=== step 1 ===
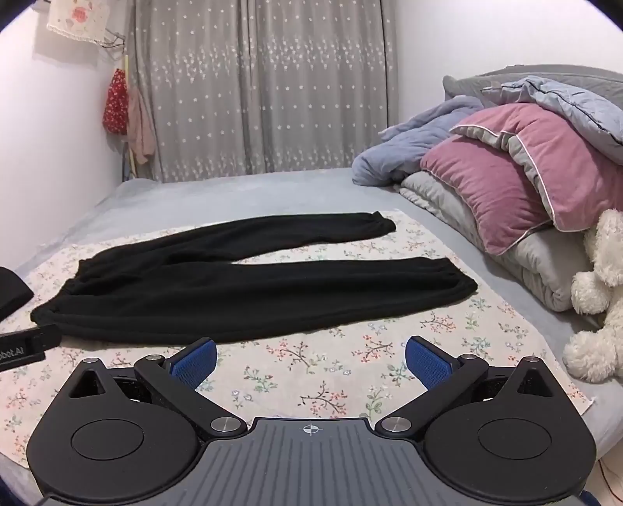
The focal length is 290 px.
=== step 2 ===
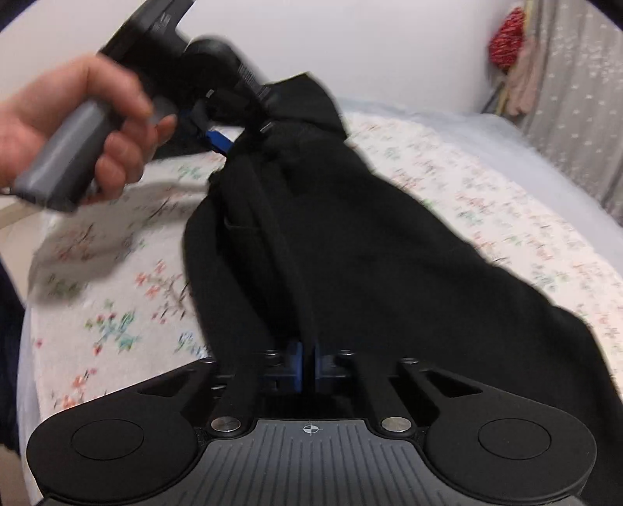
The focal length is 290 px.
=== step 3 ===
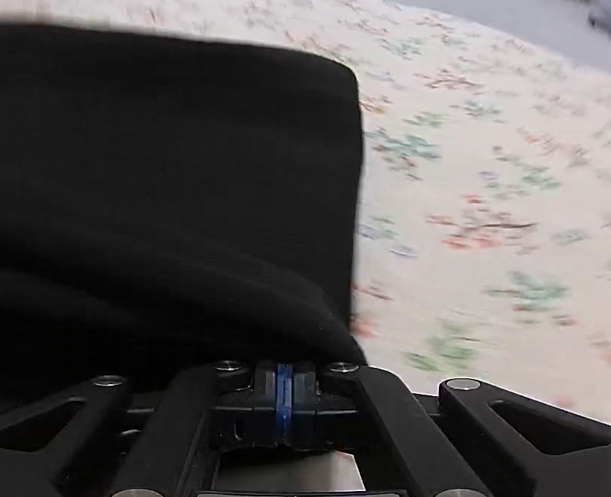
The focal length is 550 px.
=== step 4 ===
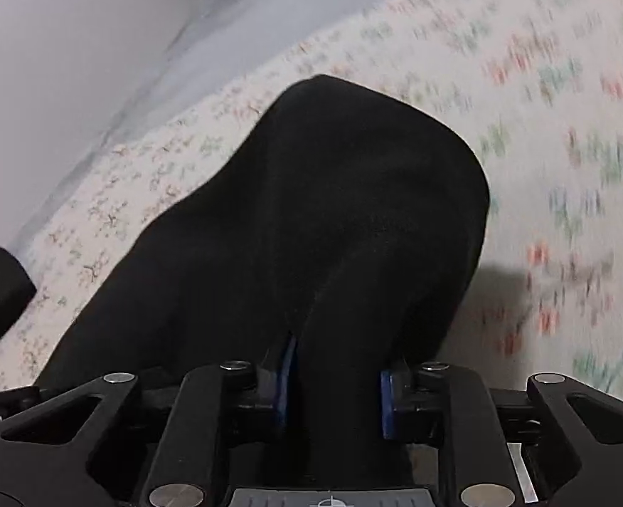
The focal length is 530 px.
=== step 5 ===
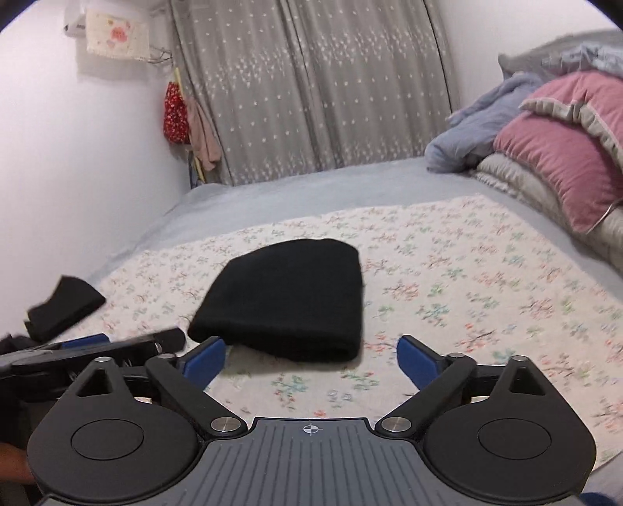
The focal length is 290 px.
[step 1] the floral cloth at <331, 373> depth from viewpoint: 32.5 cm
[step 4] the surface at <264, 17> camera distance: 96.6 cm
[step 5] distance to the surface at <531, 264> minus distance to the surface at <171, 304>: -12.4 cm
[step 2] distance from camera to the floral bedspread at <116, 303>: 14.5 cm
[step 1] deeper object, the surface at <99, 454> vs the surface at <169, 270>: The surface at <169, 270>
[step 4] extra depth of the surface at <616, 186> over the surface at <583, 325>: 3.2 cm
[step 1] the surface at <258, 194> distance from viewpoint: 106.7 cm
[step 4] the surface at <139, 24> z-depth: 193.1 cm
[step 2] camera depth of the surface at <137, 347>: 13.1 cm
